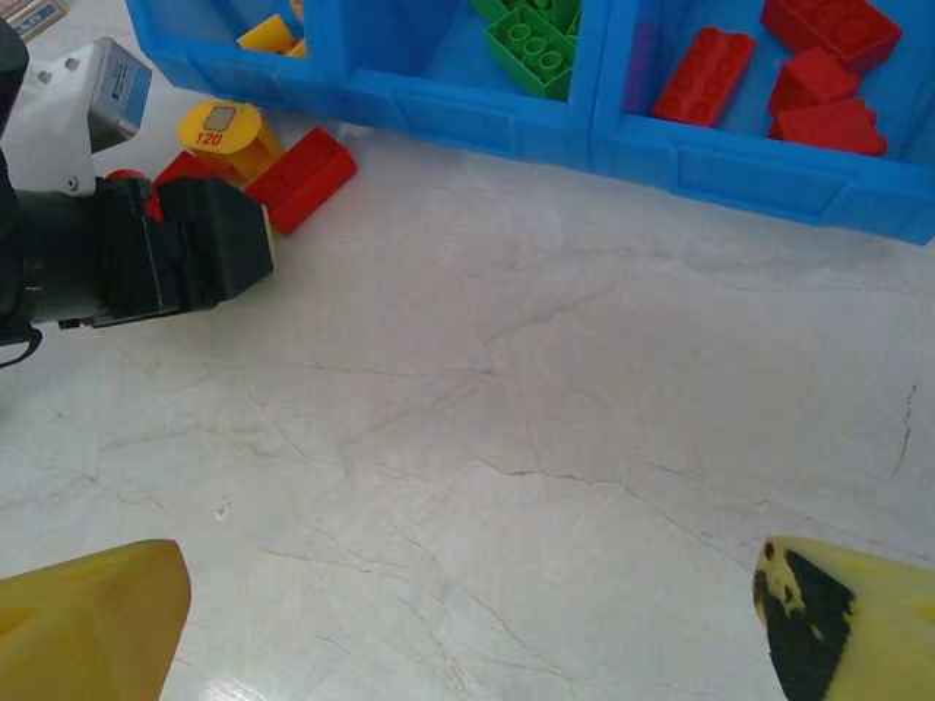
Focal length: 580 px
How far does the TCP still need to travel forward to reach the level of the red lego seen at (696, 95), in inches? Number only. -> 10.4
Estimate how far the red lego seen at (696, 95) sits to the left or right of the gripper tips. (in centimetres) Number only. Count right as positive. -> 12.2
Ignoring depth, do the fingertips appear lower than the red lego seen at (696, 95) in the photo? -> yes
